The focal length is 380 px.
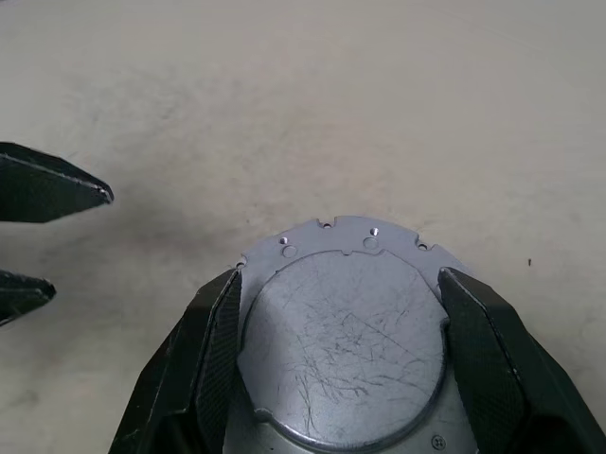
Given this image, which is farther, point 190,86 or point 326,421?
point 190,86

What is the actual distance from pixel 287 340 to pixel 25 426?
0.316 ft

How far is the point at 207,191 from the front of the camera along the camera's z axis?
18.4 cm

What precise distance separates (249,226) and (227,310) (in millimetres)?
80

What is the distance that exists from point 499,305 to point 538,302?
5.7cm

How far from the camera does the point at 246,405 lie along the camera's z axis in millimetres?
89

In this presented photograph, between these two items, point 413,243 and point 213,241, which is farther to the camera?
point 213,241

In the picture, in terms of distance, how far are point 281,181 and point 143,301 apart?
82 mm

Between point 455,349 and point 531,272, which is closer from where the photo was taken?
point 455,349

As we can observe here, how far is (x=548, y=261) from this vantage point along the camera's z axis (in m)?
0.132

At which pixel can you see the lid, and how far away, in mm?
[343, 331], 95 mm

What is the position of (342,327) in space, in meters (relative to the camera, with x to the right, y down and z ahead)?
(0.011, 0.026, 0.096)

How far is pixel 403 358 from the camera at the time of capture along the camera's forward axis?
89 mm

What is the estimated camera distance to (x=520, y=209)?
0.487 ft

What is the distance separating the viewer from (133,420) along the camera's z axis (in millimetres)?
60

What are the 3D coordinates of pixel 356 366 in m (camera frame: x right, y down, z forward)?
(0.014, 0.034, 0.090)

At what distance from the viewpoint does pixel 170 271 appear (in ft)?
0.503

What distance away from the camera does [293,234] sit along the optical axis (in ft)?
0.388
